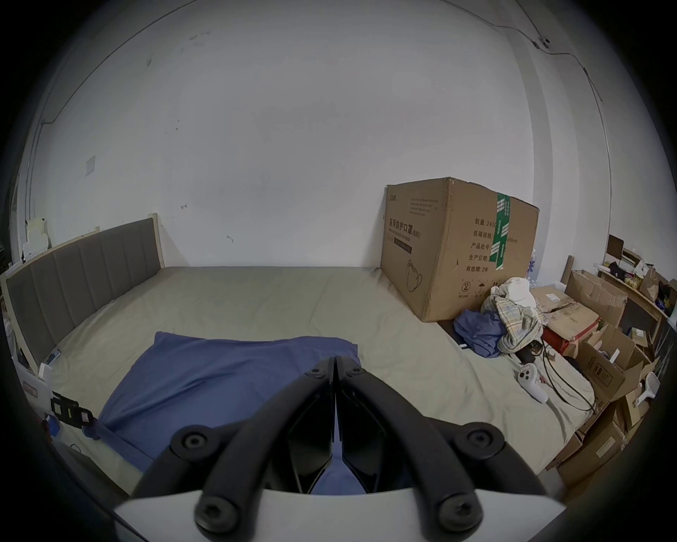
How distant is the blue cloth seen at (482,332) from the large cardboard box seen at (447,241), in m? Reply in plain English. Measured point to point, the large cardboard box seen at (447,241) and the blue cloth seen at (482,332) are 0.311 m apart.
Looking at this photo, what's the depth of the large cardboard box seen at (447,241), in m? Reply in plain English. The large cardboard box seen at (447,241) appears at a camera distance of 0.567 m.
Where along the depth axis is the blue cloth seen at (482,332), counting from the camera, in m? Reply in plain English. The z-distance from the camera to the blue cloth seen at (482,332) is 0.504 m.
